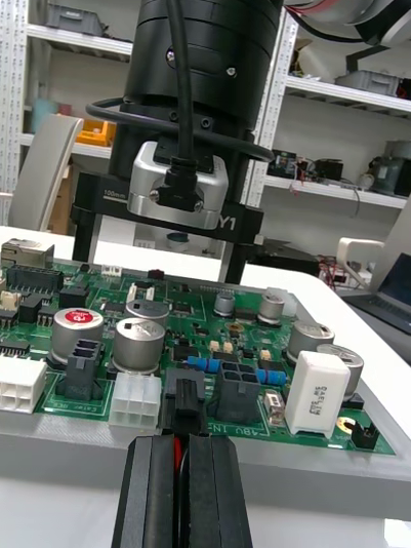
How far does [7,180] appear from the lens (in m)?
2.362

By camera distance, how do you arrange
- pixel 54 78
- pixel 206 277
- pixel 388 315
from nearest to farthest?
pixel 206 277 → pixel 388 315 → pixel 54 78

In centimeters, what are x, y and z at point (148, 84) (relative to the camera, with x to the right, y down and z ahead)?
(-3.2, -10.6, 22.0)

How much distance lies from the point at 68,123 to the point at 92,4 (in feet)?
7.028

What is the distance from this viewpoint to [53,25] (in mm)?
2139

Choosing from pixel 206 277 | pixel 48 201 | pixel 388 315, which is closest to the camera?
pixel 206 277

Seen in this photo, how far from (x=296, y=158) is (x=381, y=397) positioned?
7.946 ft

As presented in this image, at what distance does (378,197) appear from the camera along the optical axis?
2745mm

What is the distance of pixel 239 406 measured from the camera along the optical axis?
13.1 centimetres

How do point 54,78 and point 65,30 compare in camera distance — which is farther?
point 54,78

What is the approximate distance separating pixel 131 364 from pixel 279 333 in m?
0.091

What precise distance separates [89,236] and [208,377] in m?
0.130

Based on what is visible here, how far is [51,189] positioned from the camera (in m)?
0.975

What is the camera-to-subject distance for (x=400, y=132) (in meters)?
3.063

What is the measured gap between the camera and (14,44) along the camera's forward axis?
7.045 feet

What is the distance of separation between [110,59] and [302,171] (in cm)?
152.1

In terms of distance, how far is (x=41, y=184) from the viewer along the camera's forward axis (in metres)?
1.038

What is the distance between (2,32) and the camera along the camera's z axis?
2.120 meters

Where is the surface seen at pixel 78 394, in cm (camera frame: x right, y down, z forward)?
(-4.1, 3.9, 12.9)

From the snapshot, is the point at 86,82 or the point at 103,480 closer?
the point at 103,480

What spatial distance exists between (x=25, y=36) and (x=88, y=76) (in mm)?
593

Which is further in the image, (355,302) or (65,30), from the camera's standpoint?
(65,30)

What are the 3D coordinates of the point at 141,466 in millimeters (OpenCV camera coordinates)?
(-15, 47, 98)
